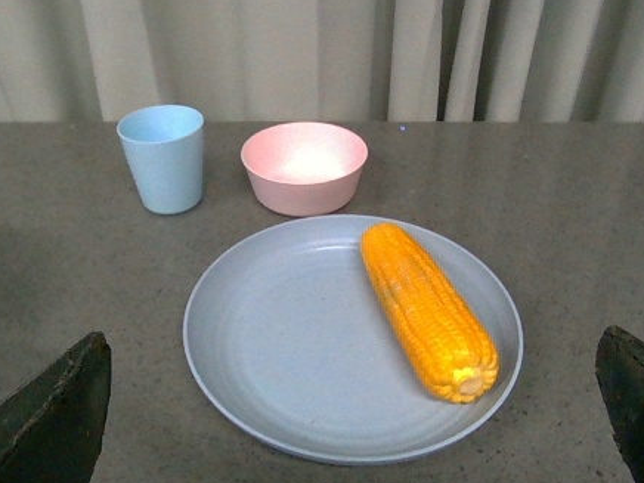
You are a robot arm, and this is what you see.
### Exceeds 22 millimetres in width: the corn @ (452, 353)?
Yes

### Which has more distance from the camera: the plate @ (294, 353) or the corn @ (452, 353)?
The plate

